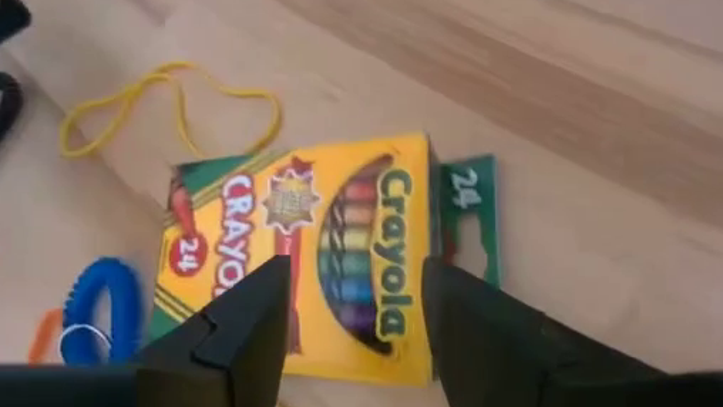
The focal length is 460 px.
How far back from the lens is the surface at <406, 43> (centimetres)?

I'd say 18.6 cm.

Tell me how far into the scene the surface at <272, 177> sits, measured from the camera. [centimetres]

Depth: 15.2 cm.

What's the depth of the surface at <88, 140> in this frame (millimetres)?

The surface at <88, 140> sits about 232 mm away.

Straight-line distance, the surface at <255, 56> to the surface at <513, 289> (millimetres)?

Around 149 mm.

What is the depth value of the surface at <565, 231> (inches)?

Close to 5.9 in.

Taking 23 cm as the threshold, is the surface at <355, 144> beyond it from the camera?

No.

